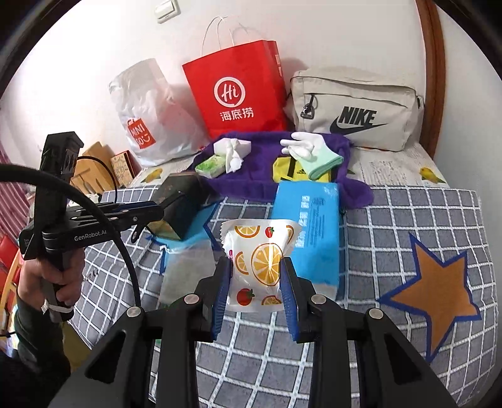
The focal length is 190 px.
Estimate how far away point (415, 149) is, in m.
0.37
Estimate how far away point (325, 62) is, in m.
0.40
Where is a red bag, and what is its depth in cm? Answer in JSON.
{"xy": [236, 84], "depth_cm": 39.3}
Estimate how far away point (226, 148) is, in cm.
44.2
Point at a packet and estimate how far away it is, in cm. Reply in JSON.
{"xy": [257, 245], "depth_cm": 12.3}
